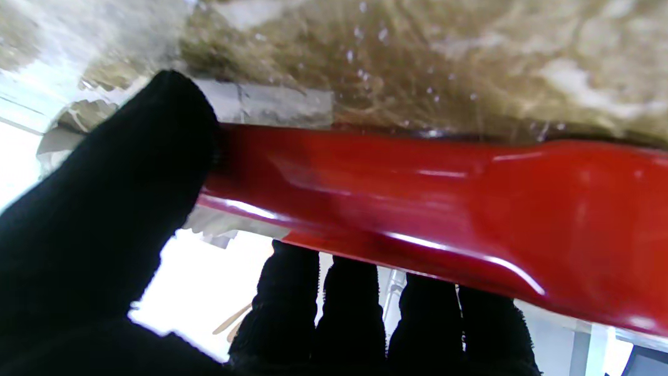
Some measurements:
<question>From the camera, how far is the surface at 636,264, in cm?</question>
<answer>6.1 centimeters</answer>
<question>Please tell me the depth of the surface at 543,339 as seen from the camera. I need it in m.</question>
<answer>0.552 meters</answer>
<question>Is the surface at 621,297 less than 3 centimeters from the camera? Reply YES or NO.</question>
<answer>NO</answer>
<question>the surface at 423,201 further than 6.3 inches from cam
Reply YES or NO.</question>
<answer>NO</answer>
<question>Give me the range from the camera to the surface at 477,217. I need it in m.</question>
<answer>0.070 meters</answer>
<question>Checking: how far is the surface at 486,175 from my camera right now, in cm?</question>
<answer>6.8 centimeters</answer>
